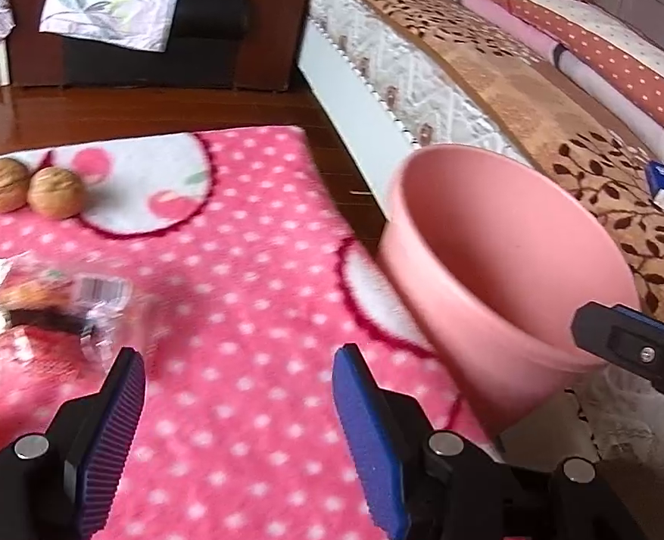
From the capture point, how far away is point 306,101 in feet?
4.88

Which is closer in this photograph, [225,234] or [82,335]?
[82,335]

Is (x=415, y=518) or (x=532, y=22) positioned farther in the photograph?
(x=532, y=22)

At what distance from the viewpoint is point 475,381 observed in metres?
0.29

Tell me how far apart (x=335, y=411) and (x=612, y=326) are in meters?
0.14

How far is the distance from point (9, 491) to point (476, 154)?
0.41 metres

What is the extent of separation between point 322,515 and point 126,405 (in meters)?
0.13

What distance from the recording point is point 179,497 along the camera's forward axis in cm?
17.9

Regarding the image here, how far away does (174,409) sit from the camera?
0.21 meters

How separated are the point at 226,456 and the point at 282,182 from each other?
20.3 centimetres

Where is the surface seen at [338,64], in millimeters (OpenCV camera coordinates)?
(33, -533, 1144)

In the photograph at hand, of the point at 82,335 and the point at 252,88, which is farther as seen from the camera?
the point at 252,88

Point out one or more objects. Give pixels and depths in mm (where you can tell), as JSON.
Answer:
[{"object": "crumpled clear wrapper", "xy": [53, 310]}, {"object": "bed", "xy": [510, 83], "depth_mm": 658}, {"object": "pink dotted blanket", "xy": [246, 522], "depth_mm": 180}, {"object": "pink bin", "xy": [495, 273], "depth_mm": 470}]

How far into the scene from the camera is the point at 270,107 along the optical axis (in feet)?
4.62

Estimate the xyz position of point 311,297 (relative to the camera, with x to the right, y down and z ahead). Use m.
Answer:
(-0.012, 0.016, 0.274)

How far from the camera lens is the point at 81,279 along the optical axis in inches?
7.89

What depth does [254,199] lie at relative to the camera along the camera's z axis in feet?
1.04

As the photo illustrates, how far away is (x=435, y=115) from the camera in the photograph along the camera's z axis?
2.596 ft
